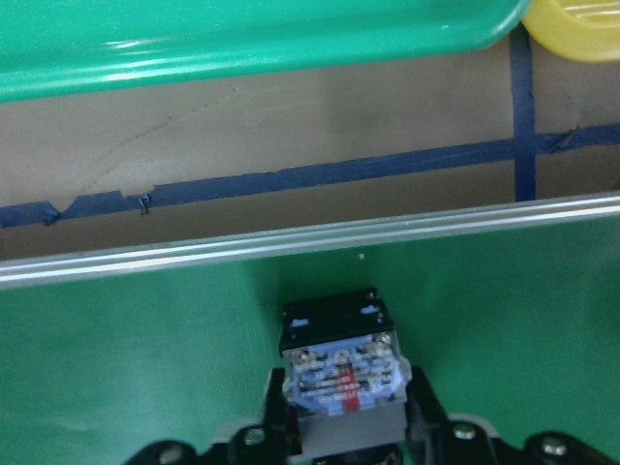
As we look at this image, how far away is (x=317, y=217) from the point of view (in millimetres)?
216

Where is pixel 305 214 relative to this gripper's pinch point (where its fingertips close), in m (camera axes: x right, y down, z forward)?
(-0.015, -0.066, 0.055)

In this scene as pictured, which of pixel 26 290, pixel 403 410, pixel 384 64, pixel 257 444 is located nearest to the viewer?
pixel 257 444

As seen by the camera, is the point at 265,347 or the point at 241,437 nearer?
the point at 241,437

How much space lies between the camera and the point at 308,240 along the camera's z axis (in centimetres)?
15.1

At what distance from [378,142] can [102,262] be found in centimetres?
12.7

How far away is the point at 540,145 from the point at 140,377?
7.80 inches

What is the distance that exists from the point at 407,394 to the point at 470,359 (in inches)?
1.66

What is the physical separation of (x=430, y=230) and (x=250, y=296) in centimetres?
6.4

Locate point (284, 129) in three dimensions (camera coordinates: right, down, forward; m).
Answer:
(-0.013, -0.047, 0.205)

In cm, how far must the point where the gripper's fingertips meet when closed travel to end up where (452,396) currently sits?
4.0

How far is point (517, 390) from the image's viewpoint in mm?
165

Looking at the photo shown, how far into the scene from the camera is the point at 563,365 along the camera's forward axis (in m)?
0.163

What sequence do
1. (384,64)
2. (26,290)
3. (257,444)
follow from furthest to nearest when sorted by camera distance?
1. (384,64)
2. (26,290)
3. (257,444)

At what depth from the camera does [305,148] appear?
208 millimetres

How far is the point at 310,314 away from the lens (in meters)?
0.147

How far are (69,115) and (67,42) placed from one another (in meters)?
0.031

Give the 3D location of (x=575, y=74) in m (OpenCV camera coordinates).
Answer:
(0.120, -0.072, 0.204)

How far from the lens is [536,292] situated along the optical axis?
0.511 ft

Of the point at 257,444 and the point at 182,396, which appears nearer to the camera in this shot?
the point at 257,444

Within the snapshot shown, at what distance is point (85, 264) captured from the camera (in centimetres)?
15.1

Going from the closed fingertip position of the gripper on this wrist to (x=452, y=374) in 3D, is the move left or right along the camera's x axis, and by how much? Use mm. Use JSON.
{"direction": "right", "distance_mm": 39}

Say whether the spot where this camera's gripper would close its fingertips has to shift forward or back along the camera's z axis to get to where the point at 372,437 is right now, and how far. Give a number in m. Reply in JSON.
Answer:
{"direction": "back", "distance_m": 0.046}

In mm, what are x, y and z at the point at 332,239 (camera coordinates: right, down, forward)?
(7, 2, 150)

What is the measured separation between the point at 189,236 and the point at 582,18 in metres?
0.189

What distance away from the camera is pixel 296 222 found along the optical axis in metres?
0.216

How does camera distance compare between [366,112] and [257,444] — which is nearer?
[257,444]
